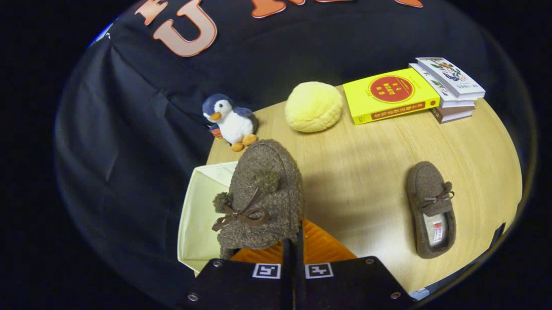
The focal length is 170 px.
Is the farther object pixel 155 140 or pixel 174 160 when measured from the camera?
pixel 174 160

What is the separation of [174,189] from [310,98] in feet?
2.740

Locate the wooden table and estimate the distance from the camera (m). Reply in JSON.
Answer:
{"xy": [365, 166], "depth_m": 0.343}

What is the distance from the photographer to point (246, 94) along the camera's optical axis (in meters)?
0.702

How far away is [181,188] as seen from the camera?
2.653 ft

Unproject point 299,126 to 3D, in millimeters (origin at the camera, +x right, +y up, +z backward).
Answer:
(60, 84, -425)

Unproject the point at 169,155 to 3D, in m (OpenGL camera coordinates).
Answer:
(-0.599, -0.004, -0.792)

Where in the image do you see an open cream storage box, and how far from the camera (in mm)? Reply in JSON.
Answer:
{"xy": [201, 211], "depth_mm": 333}

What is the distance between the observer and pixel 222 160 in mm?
602

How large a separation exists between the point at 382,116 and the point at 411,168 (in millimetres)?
182

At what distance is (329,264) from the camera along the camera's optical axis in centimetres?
6.5

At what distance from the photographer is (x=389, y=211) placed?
0.261m

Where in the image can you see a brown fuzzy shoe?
(264,191)

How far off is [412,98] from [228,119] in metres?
0.536

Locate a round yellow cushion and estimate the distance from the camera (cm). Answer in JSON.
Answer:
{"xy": [313, 106], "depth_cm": 38.1}

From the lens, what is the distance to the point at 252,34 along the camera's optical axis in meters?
0.424

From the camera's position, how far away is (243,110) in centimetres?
49.2

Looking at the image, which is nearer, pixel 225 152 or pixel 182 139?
pixel 225 152

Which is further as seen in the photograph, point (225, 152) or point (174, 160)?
point (174, 160)

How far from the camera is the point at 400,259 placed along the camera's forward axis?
18.7 cm

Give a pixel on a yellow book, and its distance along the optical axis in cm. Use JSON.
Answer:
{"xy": [389, 95], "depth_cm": 34.3}

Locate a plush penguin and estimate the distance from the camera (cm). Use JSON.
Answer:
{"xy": [229, 121], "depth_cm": 50.4}

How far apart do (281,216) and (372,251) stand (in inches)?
10.79
